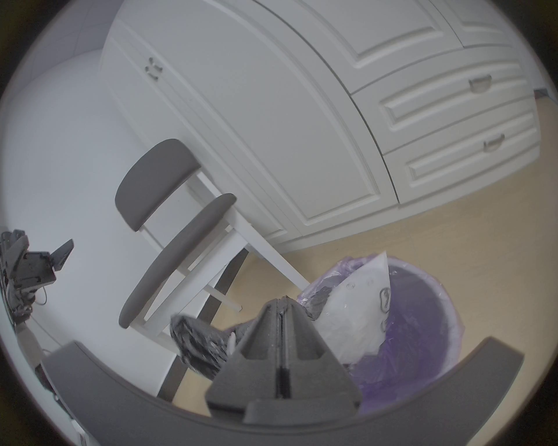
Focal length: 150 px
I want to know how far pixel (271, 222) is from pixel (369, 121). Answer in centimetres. I get 52.0 centimetres.
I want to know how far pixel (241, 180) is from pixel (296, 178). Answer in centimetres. I get 22.1 centimetres.
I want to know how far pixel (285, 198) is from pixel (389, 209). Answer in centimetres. I get 37.1 centimetres.
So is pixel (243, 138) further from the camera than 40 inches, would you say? no
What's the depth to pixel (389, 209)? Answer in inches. That's 17.2 inches.
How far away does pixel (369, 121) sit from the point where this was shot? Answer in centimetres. That's 29.7 centimetres.
